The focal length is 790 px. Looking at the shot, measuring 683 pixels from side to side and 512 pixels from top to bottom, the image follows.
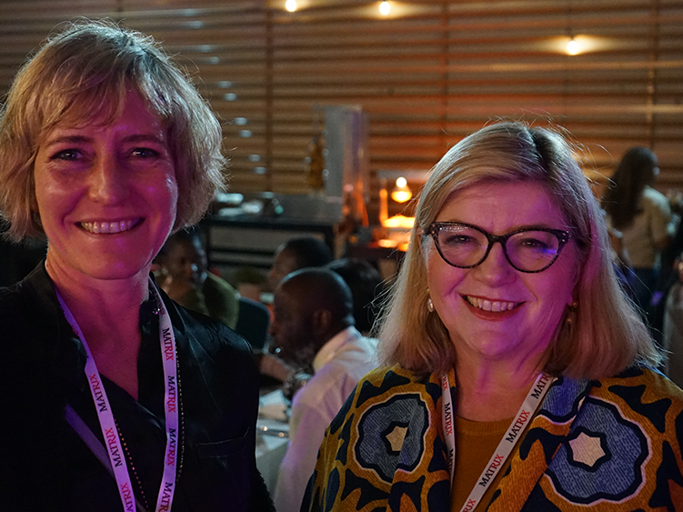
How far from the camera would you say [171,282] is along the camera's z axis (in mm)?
4186

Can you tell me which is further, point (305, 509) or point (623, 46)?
point (623, 46)

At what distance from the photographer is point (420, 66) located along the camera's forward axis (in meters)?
8.91

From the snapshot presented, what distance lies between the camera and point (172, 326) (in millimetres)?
1453

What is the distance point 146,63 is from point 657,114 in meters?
7.61

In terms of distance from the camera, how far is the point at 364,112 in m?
8.59

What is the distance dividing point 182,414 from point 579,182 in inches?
33.1

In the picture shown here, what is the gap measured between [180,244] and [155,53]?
117 inches

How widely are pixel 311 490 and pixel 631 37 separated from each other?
7423mm

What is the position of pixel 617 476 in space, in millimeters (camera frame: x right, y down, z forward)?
(458, 366, 1313)

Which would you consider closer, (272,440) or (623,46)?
(272,440)

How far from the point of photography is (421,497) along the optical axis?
4.59 ft

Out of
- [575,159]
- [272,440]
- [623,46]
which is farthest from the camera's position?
[623,46]

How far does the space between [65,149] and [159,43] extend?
35 centimetres

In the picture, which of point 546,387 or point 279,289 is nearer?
point 546,387

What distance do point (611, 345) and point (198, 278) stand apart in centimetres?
317

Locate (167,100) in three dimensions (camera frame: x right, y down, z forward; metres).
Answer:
(-0.30, -0.27, 1.34)

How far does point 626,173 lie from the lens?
566cm

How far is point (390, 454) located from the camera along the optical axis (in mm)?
1506

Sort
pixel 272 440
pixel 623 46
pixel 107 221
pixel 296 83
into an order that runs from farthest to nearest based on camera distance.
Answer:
pixel 296 83 → pixel 623 46 → pixel 272 440 → pixel 107 221

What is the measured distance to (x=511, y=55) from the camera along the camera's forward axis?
8454 millimetres

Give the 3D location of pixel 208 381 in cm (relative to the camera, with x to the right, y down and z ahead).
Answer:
(-25, 23, 145)

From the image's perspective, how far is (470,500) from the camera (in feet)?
4.50
